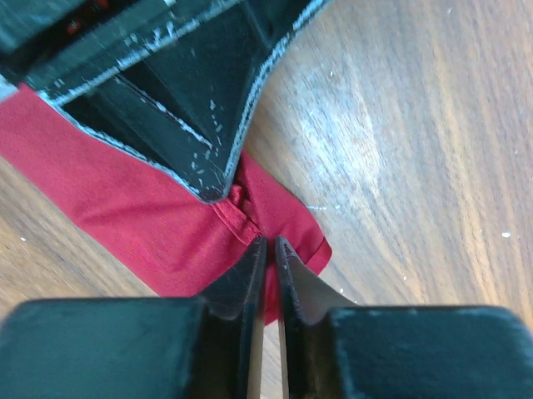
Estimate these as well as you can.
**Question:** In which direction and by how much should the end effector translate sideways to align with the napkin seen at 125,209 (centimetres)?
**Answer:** 7.1 left

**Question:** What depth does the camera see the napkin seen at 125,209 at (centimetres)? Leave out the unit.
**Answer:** 16.1

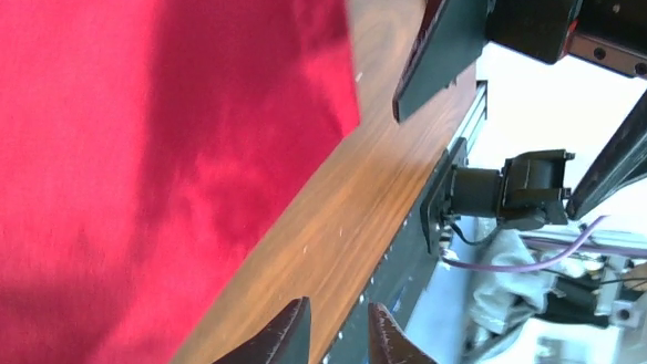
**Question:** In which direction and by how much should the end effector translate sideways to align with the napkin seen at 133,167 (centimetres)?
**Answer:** 7.2 left

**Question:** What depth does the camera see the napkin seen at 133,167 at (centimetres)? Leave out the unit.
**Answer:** 15.0

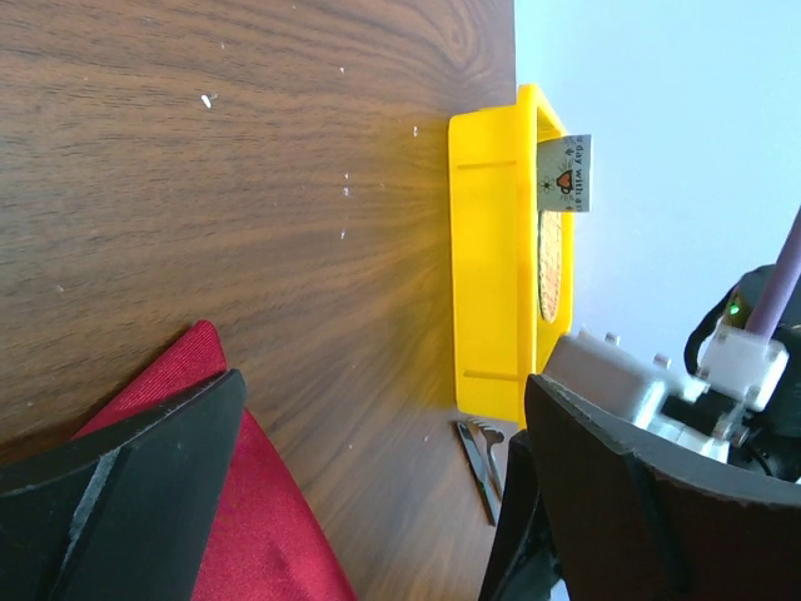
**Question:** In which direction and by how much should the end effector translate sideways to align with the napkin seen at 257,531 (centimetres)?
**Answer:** 4.2 left

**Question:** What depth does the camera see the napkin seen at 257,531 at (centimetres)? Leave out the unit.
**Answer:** 15.9

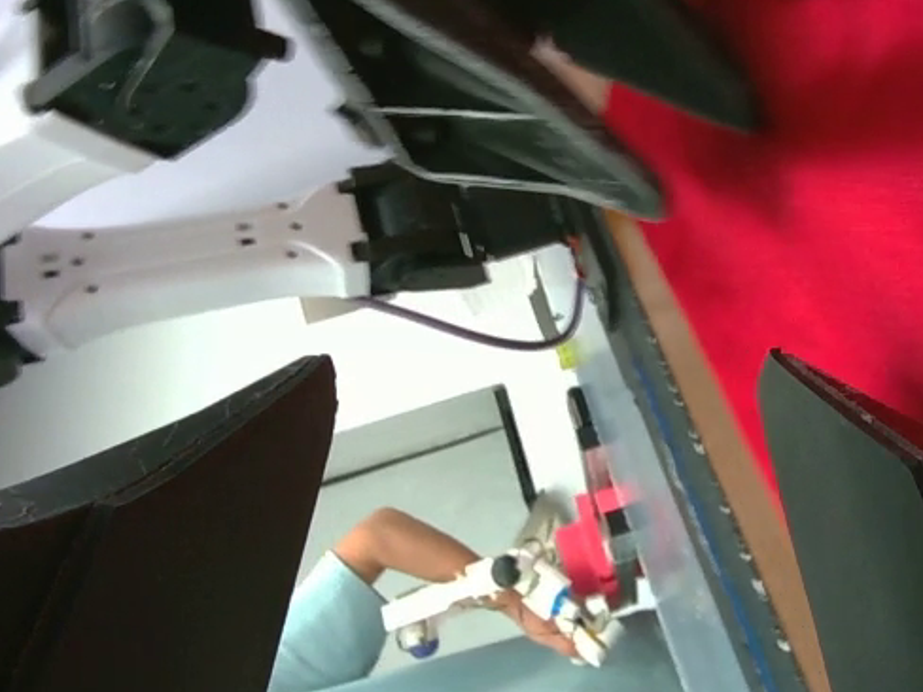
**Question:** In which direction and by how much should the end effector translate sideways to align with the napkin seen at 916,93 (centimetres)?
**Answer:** 5.8 right

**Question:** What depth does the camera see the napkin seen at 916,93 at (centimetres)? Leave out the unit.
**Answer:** 11.5

